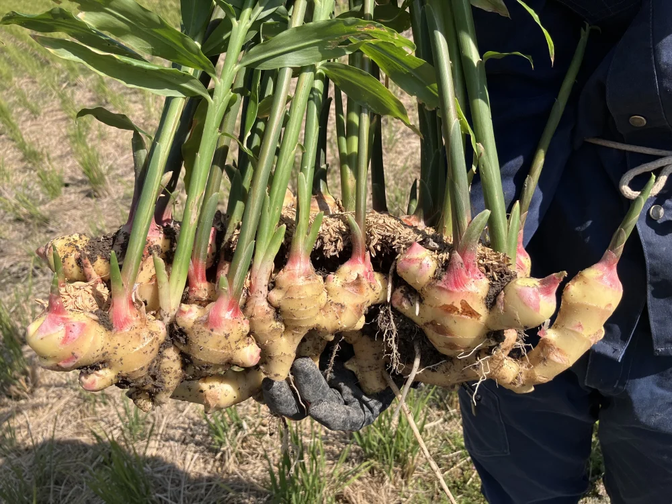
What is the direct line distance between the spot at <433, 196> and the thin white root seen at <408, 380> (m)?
0.155 m.

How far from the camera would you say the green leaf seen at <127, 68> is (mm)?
571 mm.

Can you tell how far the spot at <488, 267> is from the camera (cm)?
56.8 cm.

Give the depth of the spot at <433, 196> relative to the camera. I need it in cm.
64.4 cm.

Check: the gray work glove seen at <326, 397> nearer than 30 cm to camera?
Nope.

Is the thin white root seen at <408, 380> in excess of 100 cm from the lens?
Nope.

